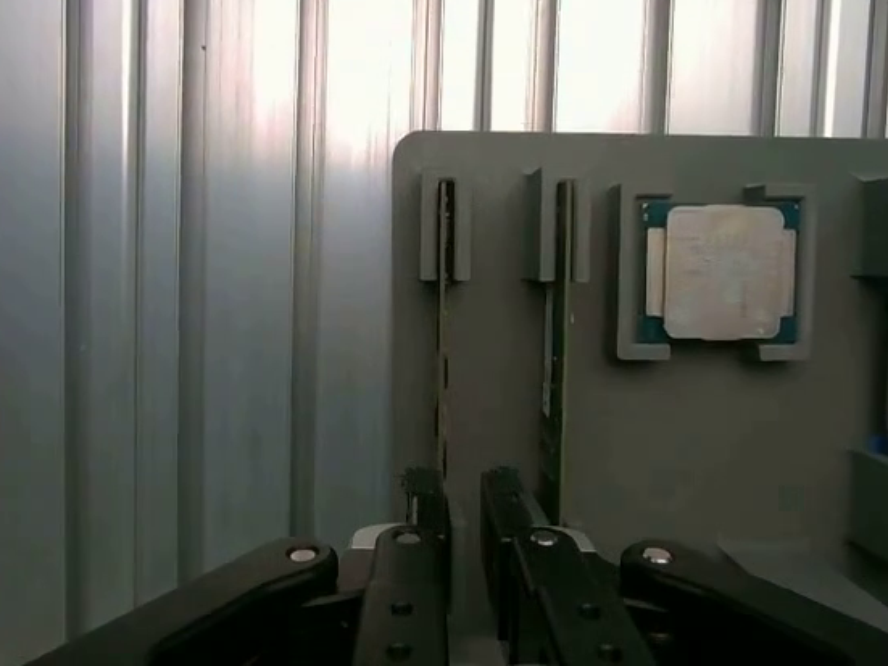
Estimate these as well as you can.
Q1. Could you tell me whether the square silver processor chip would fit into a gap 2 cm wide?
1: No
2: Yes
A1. 1: No

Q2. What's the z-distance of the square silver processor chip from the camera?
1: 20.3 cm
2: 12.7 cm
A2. 1: 20.3 cm

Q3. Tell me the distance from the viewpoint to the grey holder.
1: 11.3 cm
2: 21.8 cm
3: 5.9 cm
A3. 2: 21.8 cm

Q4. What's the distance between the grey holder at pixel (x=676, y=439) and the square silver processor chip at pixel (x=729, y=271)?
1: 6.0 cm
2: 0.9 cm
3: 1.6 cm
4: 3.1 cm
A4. 1: 6.0 cm

